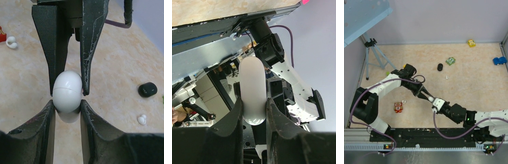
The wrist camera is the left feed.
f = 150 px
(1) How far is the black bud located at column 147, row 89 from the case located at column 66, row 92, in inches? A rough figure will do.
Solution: Around 14 inches, point to point.
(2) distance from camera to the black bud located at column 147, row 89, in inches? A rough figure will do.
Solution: I'd estimate 16 inches.
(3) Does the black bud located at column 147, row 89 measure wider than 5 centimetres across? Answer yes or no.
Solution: No.
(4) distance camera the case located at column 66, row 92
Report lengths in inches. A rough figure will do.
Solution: Estimated at 5 inches.
